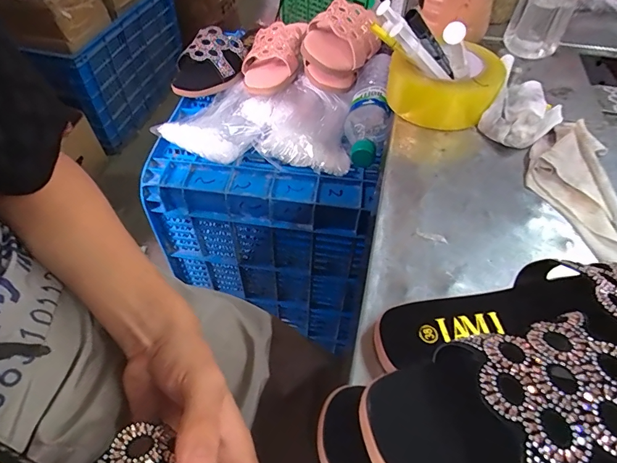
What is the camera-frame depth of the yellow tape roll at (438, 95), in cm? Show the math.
Edges: (387, 82), (505, 81)
Actual size across the view ≈ 13.5 cm
Size in the image = √((505 − 387)² + (82 − 81)²) = 118 px
Focal length ≈ 400 px
Depth = focal length × actual size / size in the image = 400 × 13.5 / 118 = 45.8 cm
